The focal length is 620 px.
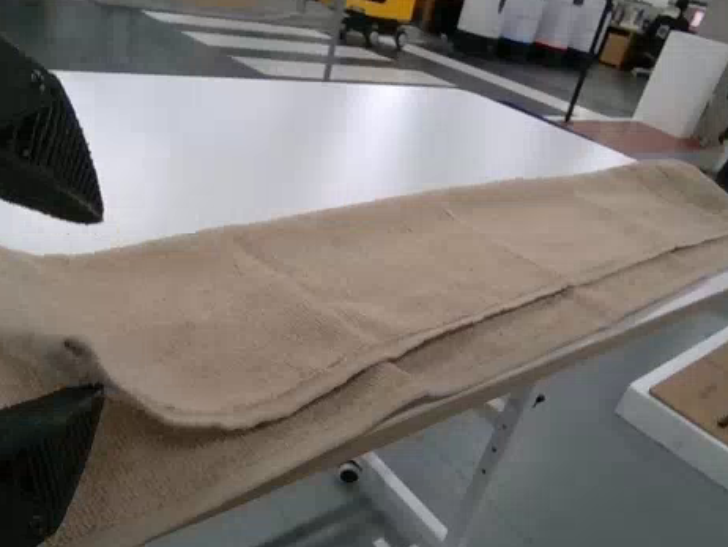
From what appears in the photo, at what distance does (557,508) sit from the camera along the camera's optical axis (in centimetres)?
139.6

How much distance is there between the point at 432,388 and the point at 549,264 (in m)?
0.205

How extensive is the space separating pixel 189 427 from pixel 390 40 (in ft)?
26.942

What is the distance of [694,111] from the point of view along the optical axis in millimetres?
6086

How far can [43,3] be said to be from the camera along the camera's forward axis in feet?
17.729

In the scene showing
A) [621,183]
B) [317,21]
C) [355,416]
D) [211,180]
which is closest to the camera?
[355,416]

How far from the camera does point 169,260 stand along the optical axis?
0.337m

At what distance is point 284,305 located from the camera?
325 mm

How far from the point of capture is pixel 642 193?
70.2 cm

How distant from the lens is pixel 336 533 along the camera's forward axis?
3.887 ft

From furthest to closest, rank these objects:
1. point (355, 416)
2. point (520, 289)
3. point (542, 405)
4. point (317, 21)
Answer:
point (317, 21) → point (542, 405) → point (520, 289) → point (355, 416)

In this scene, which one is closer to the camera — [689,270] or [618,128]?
[689,270]

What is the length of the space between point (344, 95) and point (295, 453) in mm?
691

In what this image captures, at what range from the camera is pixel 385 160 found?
0.645m

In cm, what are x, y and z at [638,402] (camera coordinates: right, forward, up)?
(75.2, 173.2, -35.6)

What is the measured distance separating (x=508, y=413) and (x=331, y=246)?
673 millimetres

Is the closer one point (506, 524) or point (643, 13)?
point (506, 524)

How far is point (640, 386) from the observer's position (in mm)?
1746

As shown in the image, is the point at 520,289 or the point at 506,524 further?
the point at 506,524

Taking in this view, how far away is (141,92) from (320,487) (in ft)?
2.964

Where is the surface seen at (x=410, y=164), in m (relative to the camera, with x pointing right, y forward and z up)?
(0.047, 0.648, 0.111)

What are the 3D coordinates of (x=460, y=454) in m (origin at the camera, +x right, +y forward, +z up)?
(0.231, 1.482, -0.435)

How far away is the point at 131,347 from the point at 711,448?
1.713 m
